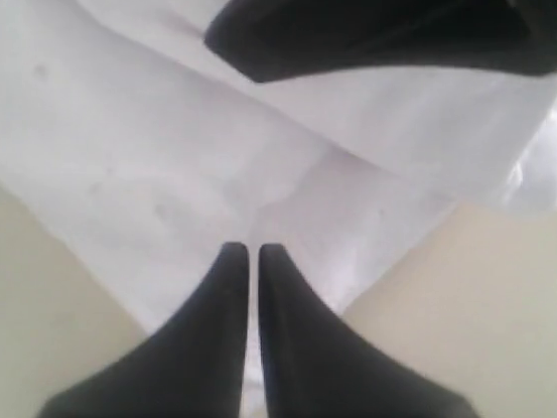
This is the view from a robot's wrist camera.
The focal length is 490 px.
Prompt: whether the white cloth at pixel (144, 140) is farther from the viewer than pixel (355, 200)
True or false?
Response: False

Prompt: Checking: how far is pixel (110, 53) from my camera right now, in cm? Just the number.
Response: 19

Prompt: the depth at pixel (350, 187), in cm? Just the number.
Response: 23

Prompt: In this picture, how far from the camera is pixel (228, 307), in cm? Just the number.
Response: 9

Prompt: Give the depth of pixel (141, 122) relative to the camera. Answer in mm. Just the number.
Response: 194

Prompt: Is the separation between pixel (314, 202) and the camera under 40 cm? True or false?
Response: True

